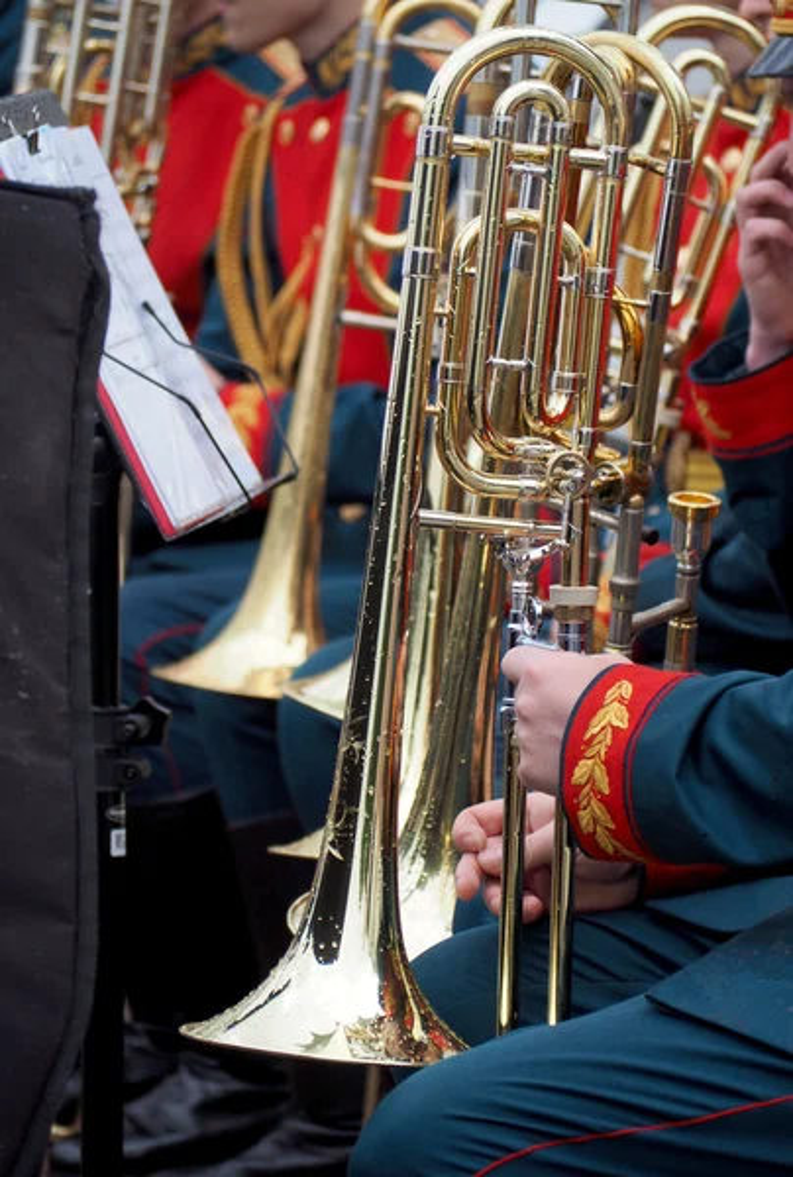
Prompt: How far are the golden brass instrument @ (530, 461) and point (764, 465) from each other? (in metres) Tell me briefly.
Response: 0.35 m or so.

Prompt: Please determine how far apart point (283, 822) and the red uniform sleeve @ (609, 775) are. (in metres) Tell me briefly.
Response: Approximately 1.19 m.

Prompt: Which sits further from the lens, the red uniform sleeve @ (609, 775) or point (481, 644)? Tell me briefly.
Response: Point (481, 644) lies farther out.

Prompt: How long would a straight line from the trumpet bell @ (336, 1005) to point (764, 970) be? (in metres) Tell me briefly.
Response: roughly 0.35 m

